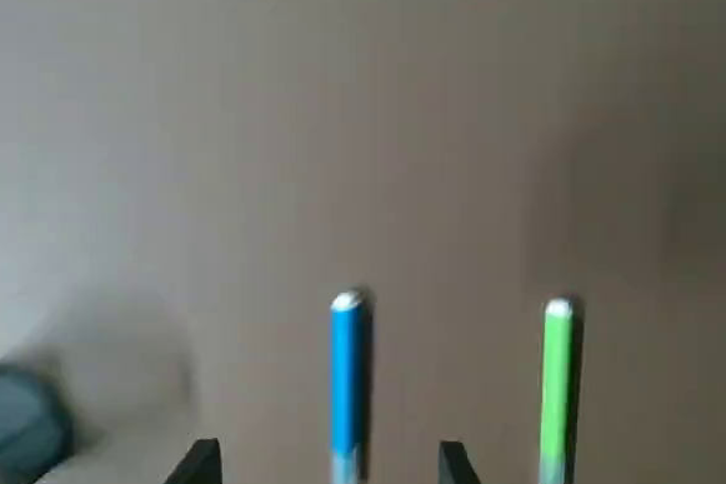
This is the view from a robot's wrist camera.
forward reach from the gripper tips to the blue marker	5.4 inches
